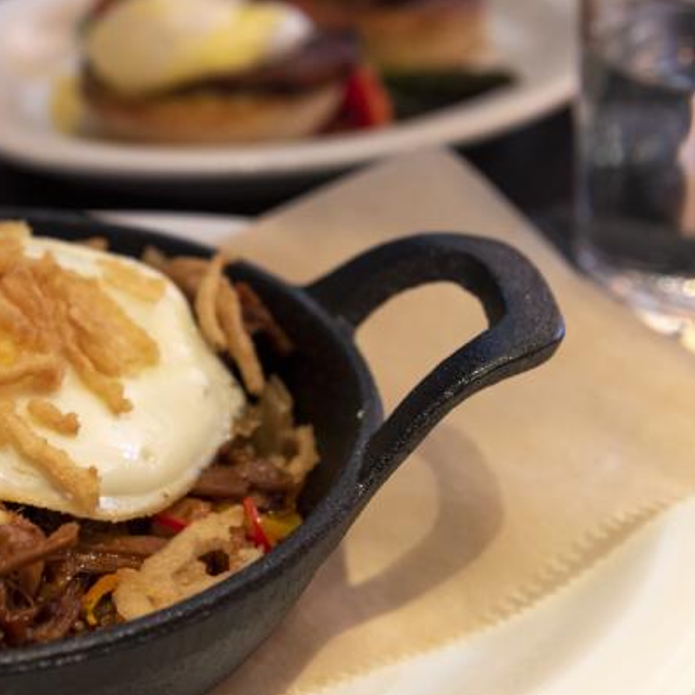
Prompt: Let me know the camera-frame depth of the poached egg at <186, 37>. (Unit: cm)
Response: It's 60.0 centimeters away.

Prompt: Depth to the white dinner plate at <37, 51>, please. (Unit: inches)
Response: Somewhere near 28.0 inches.

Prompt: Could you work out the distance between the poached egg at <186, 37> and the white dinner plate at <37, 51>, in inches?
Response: I'd say 4.8 inches.

